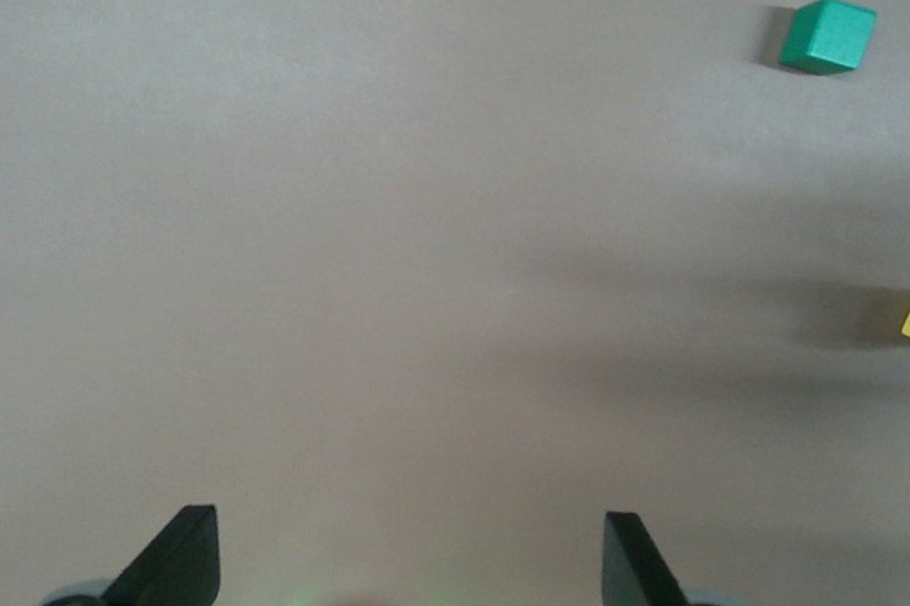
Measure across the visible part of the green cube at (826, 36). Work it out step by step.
Physical size ≈ 6.6 cm
Edges: (791, 25), (864, 49)
Size in pixels = √((864 - 791)² + (49 - 25)²) = 77 px
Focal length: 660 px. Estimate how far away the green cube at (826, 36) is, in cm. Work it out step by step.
Distance from the camera = focal length × physical size / size in pixels = 660 × 6.6 / 77 = 56.6 cm
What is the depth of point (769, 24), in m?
0.604
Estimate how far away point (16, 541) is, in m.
0.712
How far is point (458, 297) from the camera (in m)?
0.658
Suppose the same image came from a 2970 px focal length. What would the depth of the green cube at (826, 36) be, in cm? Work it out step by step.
Distance from the camera = focal length × physical size / size in pixels = 2970 × 6.6 / 77 = 254.6 cm
